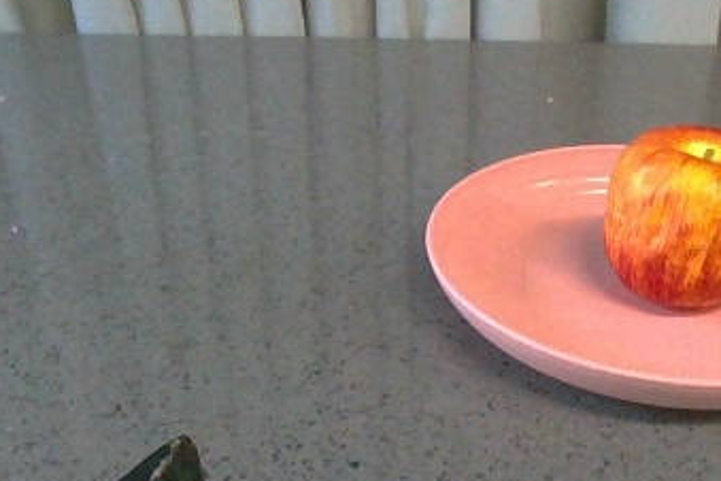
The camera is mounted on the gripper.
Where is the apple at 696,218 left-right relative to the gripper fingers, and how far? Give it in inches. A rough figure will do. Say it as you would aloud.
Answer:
Right: three inches
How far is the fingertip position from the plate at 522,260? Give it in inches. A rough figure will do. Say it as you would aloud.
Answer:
Eleven inches
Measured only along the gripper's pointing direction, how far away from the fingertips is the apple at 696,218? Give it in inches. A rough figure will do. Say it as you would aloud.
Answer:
Eight inches
